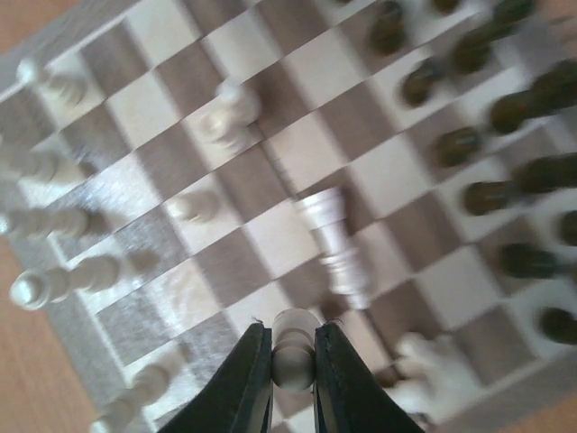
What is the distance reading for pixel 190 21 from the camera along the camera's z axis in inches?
6.92

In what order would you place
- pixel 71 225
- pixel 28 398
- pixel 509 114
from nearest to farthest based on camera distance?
pixel 509 114 → pixel 71 225 → pixel 28 398

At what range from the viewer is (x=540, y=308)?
0.525 ft

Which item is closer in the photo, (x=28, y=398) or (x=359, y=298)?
(x=359, y=298)

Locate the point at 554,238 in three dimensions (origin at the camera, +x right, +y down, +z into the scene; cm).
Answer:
(12.2, 1.0, 16.0)

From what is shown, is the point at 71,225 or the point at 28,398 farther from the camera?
the point at 28,398

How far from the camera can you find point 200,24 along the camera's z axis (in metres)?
0.175

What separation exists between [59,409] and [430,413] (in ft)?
0.679

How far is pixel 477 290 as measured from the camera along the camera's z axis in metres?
0.162

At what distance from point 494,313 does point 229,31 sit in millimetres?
185

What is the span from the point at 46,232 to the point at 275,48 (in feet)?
0.447

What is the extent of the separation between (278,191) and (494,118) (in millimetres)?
104

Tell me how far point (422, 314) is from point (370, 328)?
0.025 m

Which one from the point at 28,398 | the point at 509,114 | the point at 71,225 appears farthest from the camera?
the point at 28,398

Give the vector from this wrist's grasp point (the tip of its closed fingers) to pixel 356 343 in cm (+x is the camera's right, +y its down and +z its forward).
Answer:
(3.1, 2.6, 7.1)

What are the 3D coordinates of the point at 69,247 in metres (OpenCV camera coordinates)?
(-0.113, 0.016, 0.181)

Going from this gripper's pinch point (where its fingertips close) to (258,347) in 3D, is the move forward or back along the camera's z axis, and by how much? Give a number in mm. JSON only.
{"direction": "back", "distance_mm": 22}

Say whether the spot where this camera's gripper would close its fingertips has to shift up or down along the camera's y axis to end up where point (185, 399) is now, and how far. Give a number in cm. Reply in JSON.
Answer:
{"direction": "down", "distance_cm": 5.7}

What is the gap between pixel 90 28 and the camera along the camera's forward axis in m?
0.180

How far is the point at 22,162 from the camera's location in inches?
6.36

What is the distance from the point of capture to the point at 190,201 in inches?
5.90

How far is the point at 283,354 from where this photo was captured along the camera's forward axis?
0.084 metres

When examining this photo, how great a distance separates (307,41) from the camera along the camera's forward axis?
6.73 inches

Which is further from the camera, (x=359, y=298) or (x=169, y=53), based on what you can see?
(x=169, y=53)

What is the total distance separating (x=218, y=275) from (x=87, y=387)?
9.1 centimetres

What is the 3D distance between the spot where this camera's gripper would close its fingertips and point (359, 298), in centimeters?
6.4

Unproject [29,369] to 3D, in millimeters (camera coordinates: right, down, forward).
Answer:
(-154, 91, 208)
